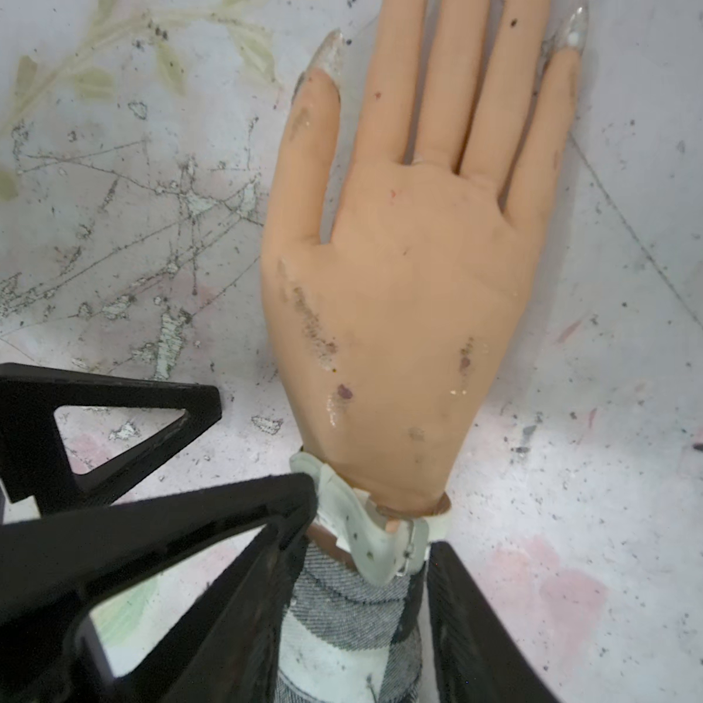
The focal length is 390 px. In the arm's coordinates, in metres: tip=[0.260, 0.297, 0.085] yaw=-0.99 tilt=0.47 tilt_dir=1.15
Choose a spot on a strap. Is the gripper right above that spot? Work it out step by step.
Strap: at (389, 555)
Going straight down, the gripper lands at: (371, 526)
Gap right in the image ≈ 0.006 m
Gap up in the image ≈ -0.006 m
Image right, in the arm's axes = (cos(yaw), sin(yaw)) = (cos(-0.99), sin(-0.99)) = (0.549, -0.836)
Image up, in the arm's axes = (-sin(yaw), cos(yaw)) = (0.836, 0.549)
Move = gap right × image right + gap up × image up = 0.006 × (0.549, -0.836) + (-0.006) × (0.836, 0.549) = (-0.002, -0.008) m
Target = tip + move = (0.260, 0.297) + (-0.002, -0.008) = (0.258, 0.289) m
Distance to move = √((-0.002)² + (-0.008)²) = 0.008 m
Lined up (within 0.02 m)? 0.008 < 0.02, so yes
